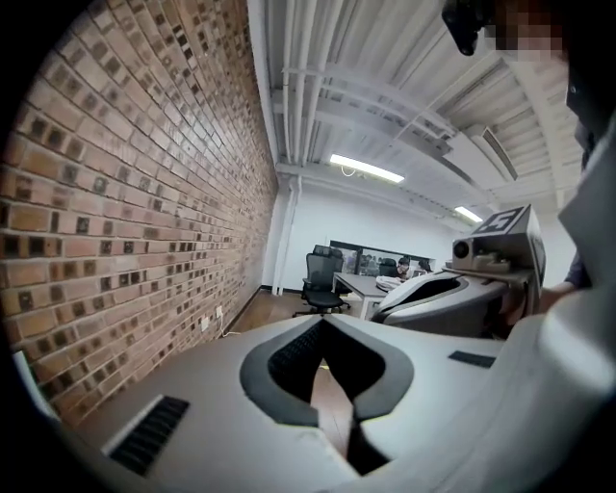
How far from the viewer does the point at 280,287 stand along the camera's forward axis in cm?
282.1

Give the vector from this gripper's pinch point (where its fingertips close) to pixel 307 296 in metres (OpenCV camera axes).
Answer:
(-0.180, 0.704, 1.787)

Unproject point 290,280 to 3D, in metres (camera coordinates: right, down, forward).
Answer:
(-0.639, 0.859, 3.002)

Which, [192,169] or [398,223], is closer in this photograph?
[192,169]

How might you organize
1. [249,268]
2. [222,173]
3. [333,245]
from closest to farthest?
1. [222,173]
2. [249,268]
3. [333,245]

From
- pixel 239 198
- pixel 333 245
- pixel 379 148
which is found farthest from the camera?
pixel 333 245

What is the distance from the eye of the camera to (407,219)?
12.266 feet

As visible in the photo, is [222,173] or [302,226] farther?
[302,226]

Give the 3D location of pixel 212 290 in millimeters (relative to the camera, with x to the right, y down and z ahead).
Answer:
(-853, 394, 959)

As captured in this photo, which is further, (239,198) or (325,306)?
(325,306)

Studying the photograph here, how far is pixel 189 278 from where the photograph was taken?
676 millimetres

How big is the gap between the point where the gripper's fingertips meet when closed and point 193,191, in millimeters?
917

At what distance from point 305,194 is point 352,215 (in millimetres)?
1204

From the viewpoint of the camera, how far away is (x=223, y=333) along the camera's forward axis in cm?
114.1

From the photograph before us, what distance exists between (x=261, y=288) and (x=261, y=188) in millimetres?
2044

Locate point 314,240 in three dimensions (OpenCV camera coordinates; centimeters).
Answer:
(-12.8, -0.8, 317.2)

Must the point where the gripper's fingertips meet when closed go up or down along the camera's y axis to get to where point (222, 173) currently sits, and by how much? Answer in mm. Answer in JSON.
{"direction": "up", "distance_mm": 530}

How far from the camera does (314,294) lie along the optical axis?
2.006 m

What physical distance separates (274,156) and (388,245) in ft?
10.733

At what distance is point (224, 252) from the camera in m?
1.130

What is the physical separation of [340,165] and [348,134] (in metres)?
0.829

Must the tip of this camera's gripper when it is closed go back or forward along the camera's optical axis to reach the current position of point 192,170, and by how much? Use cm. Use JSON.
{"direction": "forward", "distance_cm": 45.8}

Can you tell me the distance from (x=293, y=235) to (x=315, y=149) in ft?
5.851

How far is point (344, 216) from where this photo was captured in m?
3.349

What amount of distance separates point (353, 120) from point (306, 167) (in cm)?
131.2

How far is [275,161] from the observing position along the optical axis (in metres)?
2.243

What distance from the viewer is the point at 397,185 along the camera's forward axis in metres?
3.160
